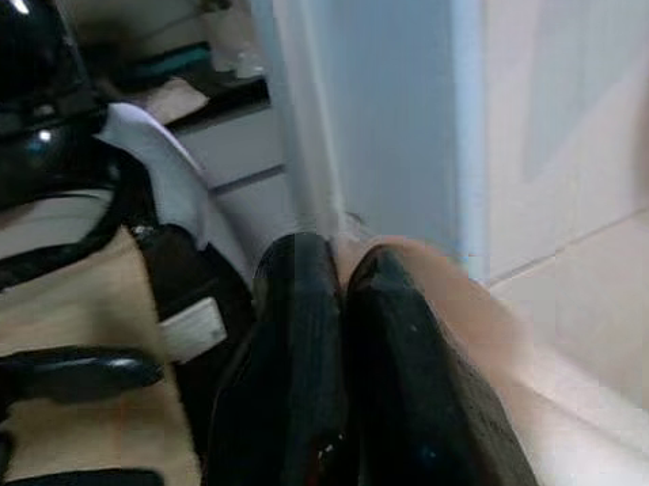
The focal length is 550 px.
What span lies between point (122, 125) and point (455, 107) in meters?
0.451

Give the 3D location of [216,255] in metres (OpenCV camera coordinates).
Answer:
(-0.097, 0.011, 0.485)

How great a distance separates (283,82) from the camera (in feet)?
1.183

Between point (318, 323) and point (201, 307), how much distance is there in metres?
0.426

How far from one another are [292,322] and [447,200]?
0.684 feet

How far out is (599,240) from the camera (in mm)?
312

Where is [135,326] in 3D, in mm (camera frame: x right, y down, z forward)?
(-156, 68, 442)

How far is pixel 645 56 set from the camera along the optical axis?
262mm

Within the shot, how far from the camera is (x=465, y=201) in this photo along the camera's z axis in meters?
0.259

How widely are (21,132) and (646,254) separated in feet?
2.292

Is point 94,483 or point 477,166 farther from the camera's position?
point 477,166

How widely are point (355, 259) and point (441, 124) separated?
16.7 centimetres

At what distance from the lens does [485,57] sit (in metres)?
0.225

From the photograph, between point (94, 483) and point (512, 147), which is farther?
point (512, 147)

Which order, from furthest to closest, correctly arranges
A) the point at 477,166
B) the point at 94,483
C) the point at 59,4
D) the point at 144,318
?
1. the point at 59,4
2. the point at 144,318
3. the point at 477,166
4. the point at 94,483

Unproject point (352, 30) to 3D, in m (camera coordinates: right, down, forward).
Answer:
(0.015, -0.113, 0.288)

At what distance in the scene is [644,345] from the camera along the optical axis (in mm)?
379

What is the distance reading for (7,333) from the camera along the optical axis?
39.3 cm

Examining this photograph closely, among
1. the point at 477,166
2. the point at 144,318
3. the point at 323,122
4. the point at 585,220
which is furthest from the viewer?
the point at 144,318

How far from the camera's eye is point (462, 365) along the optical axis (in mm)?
67

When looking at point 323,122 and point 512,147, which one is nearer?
point 512,147

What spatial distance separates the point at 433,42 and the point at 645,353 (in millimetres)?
279

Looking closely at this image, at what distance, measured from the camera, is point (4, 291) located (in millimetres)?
435
